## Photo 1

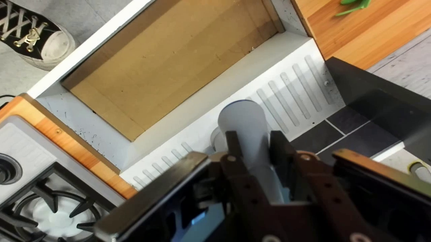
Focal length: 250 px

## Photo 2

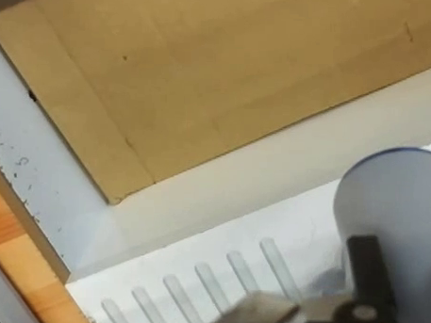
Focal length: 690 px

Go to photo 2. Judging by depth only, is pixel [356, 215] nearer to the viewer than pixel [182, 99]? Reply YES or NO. YES
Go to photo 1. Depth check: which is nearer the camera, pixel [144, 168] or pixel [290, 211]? Pixel [290, 211]
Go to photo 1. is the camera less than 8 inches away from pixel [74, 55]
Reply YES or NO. NO
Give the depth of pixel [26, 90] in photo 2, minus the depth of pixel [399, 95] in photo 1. 8.1 inches
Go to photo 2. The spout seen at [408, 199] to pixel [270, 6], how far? Around 9.8 inches
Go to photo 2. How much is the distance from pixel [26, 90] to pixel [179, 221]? Around 4.8 inches
